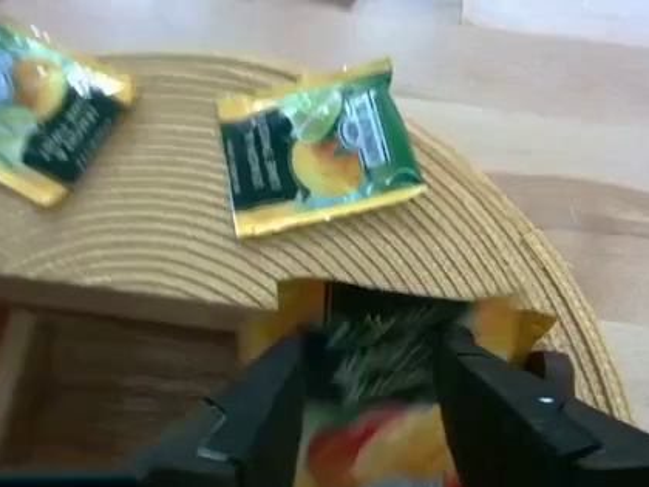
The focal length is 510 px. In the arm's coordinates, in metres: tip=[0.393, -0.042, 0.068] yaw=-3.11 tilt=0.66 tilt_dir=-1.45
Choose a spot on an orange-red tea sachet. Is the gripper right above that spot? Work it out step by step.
Orange-red tea sachet: at (371, 463)
Spot straight below the gripper: (377, 366)
Offset right in the image ≈ -0.002 m
Offset up in the image ≈ -0.023 m
Image right, in the arm's axes = (cos(yaw), sin(yaw)) = (cos(-3.11), sin(-3.11)) = (-1.000, -0.032)
Image up, in the arm's axes = (-sin(yaw), cos(yaw)) = (0.032, -1.000)
Move = offset right × image right + offset up × image up = -0.002 × (-1.000, -0.032) + (-0.023) × (0.032, -1.000) = (0.001, 0.023) m
Target = tip + move = (0.393, -0.042) + (0.001, 0.023) = (0.394, -0.019) m
Distance to move = √(0.001² + 0.023²) = 0.023 m
Lined up (within 0.02 m)? 0.023 ≥ 0.02, so no
